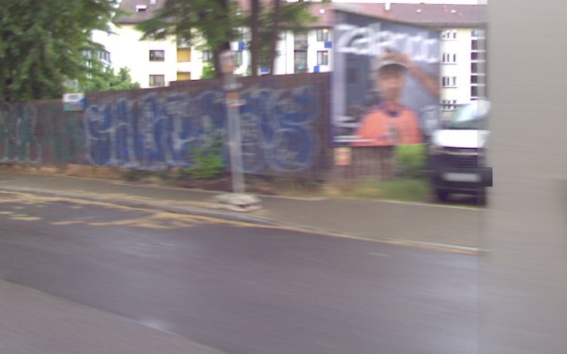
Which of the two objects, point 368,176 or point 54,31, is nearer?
point 368,176

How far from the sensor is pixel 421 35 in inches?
548

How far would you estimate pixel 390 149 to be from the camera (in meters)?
13.4

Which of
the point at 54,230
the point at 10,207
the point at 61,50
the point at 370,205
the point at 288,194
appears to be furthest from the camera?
the point at 61,50

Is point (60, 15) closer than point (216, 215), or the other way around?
point (216, 215)

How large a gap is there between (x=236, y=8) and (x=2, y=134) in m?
11.4

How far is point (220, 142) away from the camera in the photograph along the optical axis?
47.0 ft

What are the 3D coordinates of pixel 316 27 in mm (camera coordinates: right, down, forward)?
(887, -3923, 16993)

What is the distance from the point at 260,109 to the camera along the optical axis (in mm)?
13312

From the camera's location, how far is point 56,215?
12399mm

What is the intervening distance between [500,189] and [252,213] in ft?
13.5

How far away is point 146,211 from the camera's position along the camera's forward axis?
12087 mm

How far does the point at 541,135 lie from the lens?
11.0m

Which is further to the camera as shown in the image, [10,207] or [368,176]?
[10,207]

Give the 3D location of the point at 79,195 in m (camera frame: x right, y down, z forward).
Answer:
(-4.79, 0.41, 15.20)

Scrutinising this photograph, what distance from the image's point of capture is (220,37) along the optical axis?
44.3 ft

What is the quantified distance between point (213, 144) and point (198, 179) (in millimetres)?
839

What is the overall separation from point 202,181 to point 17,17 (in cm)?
1066

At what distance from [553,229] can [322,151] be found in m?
4.85

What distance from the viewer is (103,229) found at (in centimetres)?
1055

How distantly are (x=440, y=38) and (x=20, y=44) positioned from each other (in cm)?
1325

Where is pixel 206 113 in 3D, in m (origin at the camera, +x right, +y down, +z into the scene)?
(-1.75, -1.43, 14.54)

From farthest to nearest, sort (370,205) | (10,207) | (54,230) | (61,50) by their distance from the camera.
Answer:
1. (61,50)
2. (10,207)
3. (370,205)
4. (54,230)
